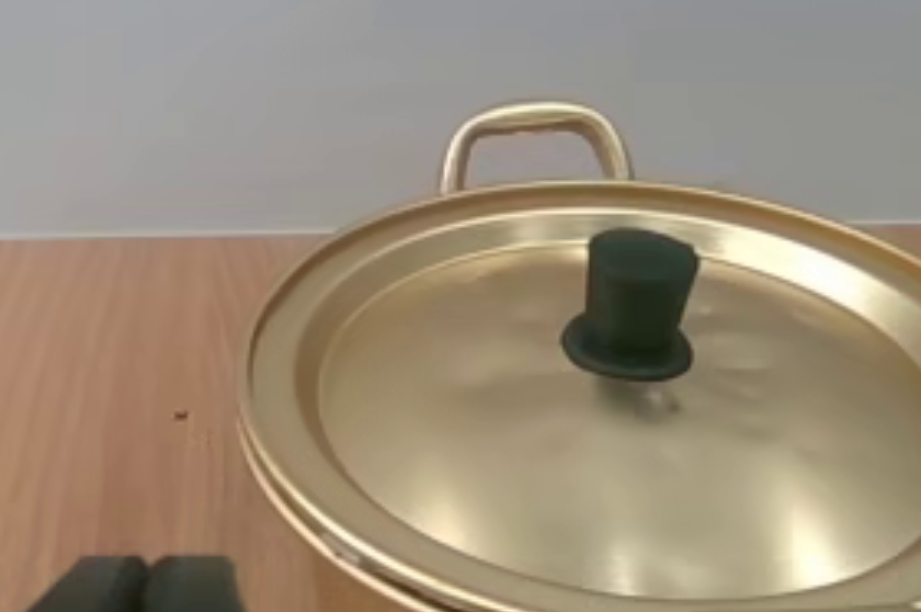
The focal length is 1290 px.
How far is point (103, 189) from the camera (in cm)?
48.5
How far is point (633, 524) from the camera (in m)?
0.233
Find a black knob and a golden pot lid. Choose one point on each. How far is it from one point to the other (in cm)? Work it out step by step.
Black knob: pixel (643, 274), depth ≈ 25.8 cm
Golden pot lid: pixel (577, 442), depth ≈ 25.1 cm
Difference across the image ≈ 3.6 cm
Depth difference = 25.8 − 25.1 = 0.7 cm
Distance = √(difference across the image² + depth difference²) = √(3.6² + 0.7²) = 3.7 cm
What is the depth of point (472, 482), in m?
0.246
